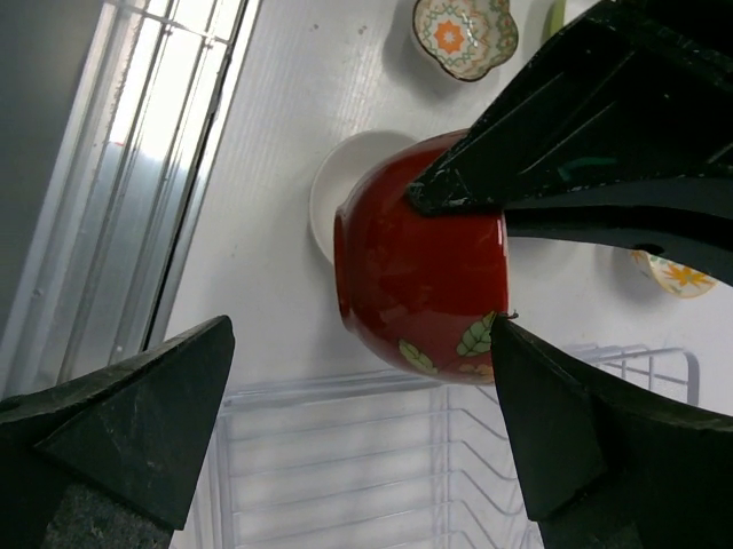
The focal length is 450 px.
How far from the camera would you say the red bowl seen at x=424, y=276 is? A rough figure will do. Around 0.16 metres
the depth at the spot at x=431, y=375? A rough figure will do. Around 0.18 metres
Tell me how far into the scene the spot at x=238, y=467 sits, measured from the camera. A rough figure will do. Around 0.38 metres
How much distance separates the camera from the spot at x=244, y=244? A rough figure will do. Around 0.37 metres
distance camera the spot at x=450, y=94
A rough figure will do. Around 0.41 metres
